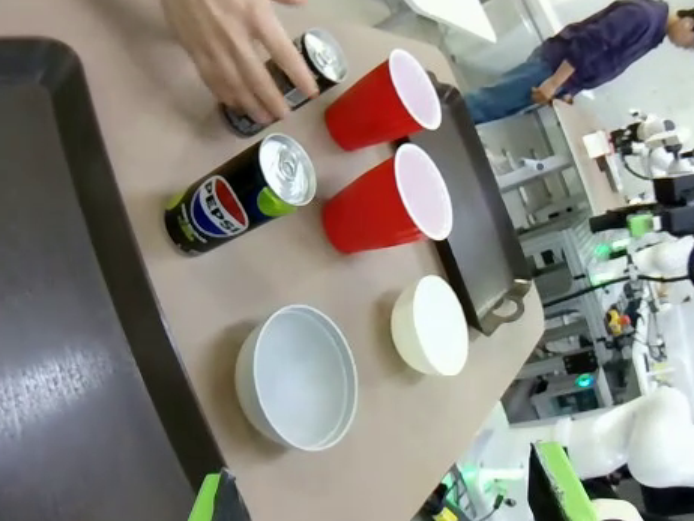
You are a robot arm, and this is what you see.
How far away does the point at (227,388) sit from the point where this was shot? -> 0.411 metres.
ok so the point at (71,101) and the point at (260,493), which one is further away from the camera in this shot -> The point at (260,493).
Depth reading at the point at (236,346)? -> 0.432 metres.
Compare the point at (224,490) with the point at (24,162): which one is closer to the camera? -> The point at (224,490).
